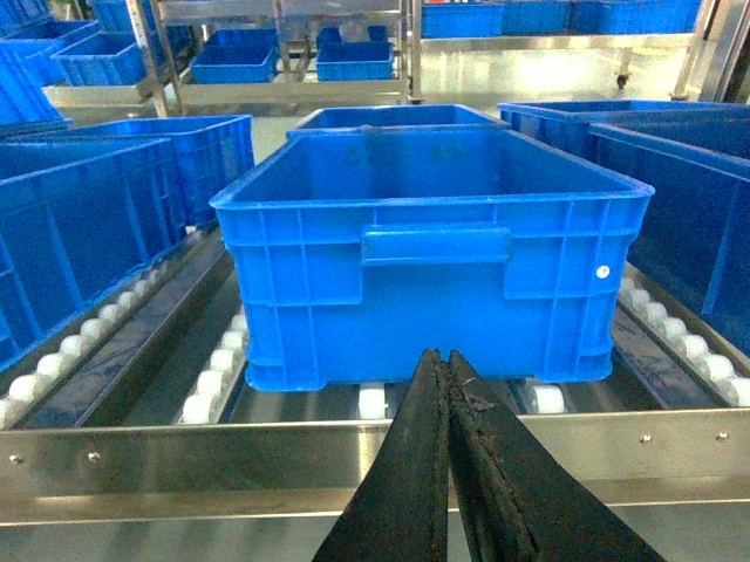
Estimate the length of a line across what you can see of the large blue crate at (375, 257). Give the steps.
True size ≈ 28.7 cm
Edge pixels: (235, 262), (625, 249)
Size in the image = √((625 - 235)² + (262 - 249)²) = 390 px
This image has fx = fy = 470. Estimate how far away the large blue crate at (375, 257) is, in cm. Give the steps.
Depth = focal length × true size / size in the image = 470 × 28.7 / 390 = 34.6 cm
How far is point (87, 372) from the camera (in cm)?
40.2
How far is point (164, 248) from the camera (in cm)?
70.0
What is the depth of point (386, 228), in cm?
32.0
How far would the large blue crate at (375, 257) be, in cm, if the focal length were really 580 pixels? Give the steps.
Depth = focal length × true size / size in the image = 580 × 28.7 / 390 = 42.7 cm
